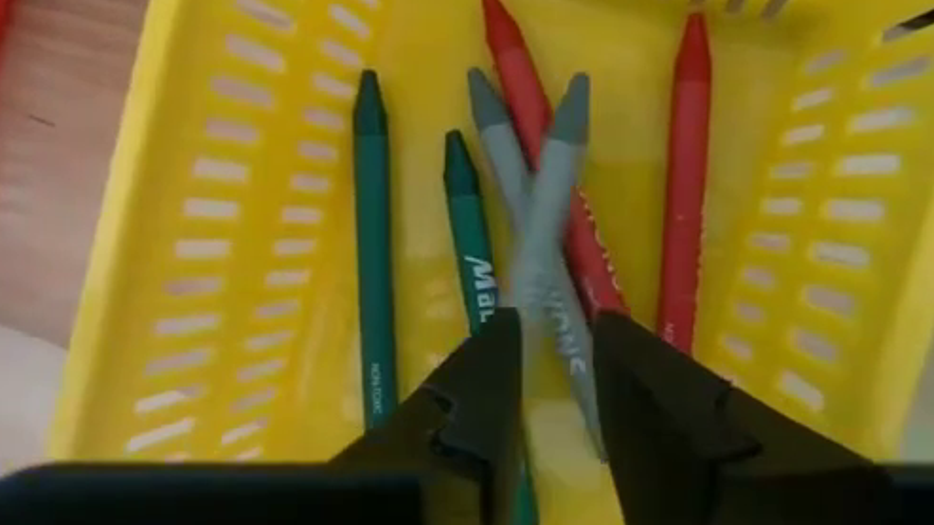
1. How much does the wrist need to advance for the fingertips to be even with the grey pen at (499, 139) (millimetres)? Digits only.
35
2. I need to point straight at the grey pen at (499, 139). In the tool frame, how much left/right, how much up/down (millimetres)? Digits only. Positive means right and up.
-12, 27
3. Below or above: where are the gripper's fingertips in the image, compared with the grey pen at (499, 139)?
below
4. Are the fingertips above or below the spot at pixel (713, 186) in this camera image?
below
